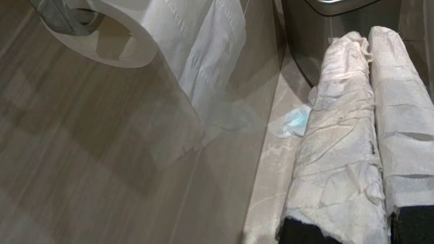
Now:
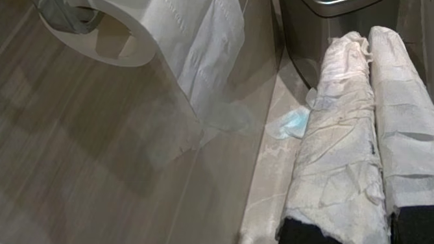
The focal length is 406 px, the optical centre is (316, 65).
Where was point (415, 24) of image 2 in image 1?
[417, 22]
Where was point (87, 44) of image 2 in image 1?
[88, 46]
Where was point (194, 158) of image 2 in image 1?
[197, 158]
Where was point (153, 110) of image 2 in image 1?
[155, 110]
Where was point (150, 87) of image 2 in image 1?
[152, 87]
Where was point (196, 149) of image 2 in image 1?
[198, 149]
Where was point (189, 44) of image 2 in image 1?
[189, 45]
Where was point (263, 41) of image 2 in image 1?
[265, 40]
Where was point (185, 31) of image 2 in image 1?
[185, 32]
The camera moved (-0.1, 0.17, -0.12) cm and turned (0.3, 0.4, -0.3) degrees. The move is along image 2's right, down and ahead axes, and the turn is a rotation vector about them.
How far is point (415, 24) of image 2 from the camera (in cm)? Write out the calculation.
Match in image 1: (417, 22)
Lens distortion: small
Corrected for the turn = (417, 22) rotated by (-0.3, -0.4, 0.3) degrees = (414, 25)
Shift in x = 414 − 415 = -1 px, too small to triangulate
Depth by eye ≈ 102.9 cm
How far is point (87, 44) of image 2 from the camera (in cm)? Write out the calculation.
Match in image 1: (88, 46)
Lens distortion: small
Corrected for the turn = (88, 46) rotated by (-0.3, -0.4, 0.3) degrees = (84, 47)
Shift in x = 84 − 87 = -3 px, too small to triangulate
Depth by eye ≈ 24.8 cm
